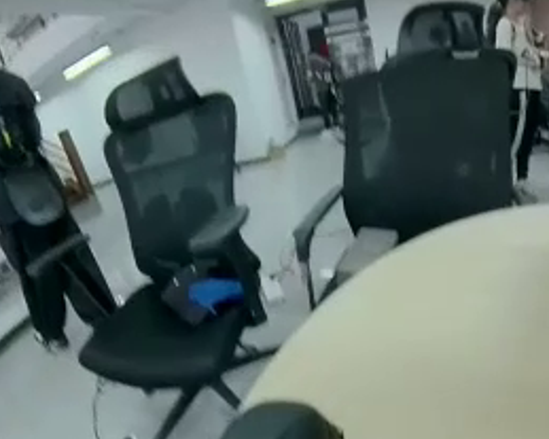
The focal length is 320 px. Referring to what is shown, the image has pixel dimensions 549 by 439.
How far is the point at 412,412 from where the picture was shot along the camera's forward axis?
218mm

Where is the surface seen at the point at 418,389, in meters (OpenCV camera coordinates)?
(0.128, 0.137, 0.239)

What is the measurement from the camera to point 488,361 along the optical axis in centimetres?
25.5

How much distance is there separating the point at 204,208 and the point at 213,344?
464 mm

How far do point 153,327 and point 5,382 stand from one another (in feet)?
4.896

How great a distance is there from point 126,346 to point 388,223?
880 millimetres

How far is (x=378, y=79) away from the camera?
99.2cm

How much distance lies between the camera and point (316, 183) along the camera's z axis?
3752 mm

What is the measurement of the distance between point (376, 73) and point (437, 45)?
0.780ft

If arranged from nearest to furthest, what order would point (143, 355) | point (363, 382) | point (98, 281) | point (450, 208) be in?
point (363, 382), point (143, 355), point (450, 208), point (98, 281)

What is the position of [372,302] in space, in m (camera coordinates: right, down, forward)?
(0.113, 0.090, 0.353)

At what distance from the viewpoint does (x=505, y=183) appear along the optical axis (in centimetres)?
81.9

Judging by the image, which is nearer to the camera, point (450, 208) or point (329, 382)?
point (329, 382)

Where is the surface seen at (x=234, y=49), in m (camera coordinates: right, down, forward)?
(-0.554, -2.636, 4.864)

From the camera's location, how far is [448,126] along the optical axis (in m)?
0.898

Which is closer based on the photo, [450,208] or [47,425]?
[450,208]

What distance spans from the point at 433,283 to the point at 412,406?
0.605 ft

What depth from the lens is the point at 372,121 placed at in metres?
1.008

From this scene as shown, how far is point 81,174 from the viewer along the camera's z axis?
206.50 inches

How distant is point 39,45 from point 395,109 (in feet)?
18.924

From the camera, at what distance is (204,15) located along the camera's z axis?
4.766m

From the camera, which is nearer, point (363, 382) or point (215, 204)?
point (363, 382)

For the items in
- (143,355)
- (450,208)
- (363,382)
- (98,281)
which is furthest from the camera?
(98,281)
